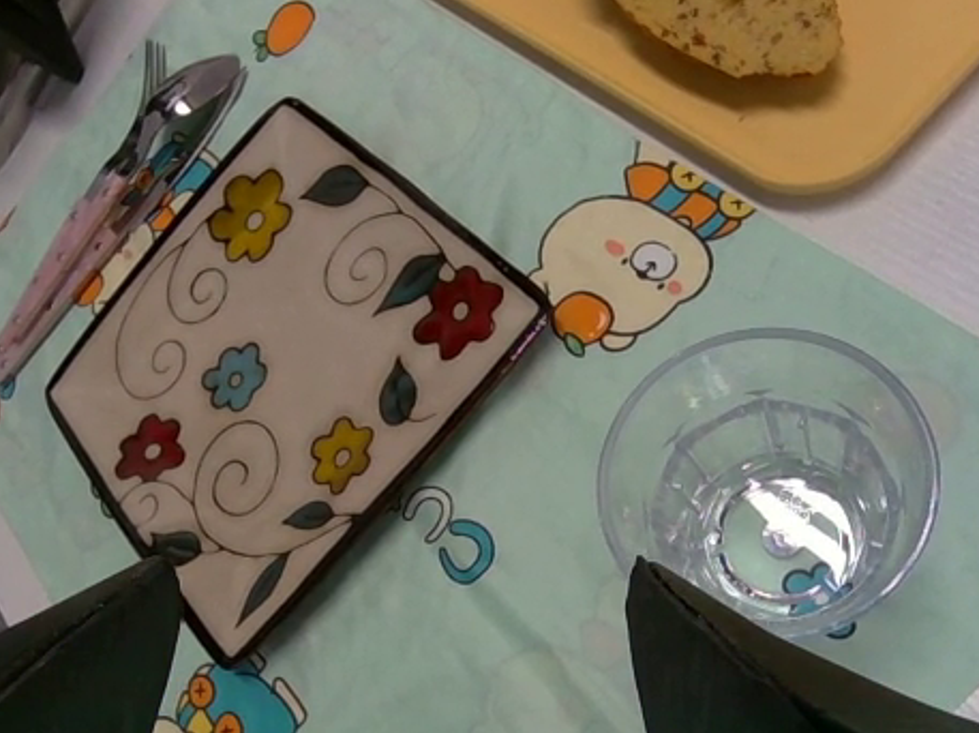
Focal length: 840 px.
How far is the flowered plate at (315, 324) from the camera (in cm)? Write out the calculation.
Real size ≈ 21.2 cm
Edges: (128, 532), (425, 197)
Size in pixels = √((425 - 128)² + (532 - 197)²) = 448 px
Distance = focal length × real size / size in pixels = 840 × 21.2 / 448 = 39.8 cm
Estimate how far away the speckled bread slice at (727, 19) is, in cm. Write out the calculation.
Real size ≈ 7.7 cm
Edges: (633, 19), (838, 19)
Size in pixels = 838 - 633 = 205 px
Distance = focal length × real size / size in pixels = 840 × 7.7 / 205 = 31.6 cm
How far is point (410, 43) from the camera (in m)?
0.423
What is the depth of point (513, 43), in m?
0.395
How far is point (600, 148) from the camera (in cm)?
36.0
